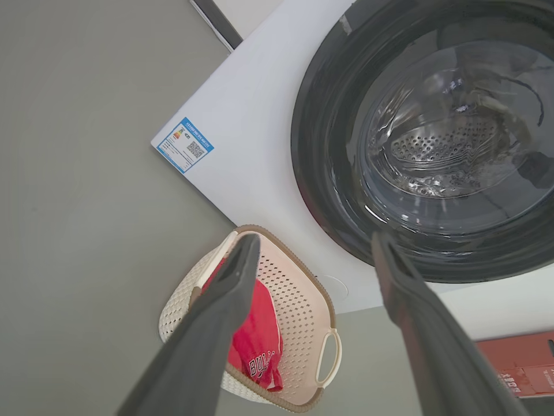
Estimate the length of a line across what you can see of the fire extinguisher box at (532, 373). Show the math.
Actual size ≈ 27.7 cm
Opposite edges: (527, 335), (535, 396)
Apparent size = √((535 - 527)² + (396 - 335)²) = 62 px
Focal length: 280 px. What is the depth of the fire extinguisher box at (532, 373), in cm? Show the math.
Distance = focal length · actual size / apparent size = 280 · 27.7 / 62 = 125.1 cm
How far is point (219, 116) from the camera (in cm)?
45.7
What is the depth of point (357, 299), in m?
0.689
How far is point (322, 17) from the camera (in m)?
0.335
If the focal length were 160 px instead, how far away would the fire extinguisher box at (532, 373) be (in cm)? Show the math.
Distance = focal length · actual size / apparent size = 160 · 27.7 / 62 = 71.5 cm
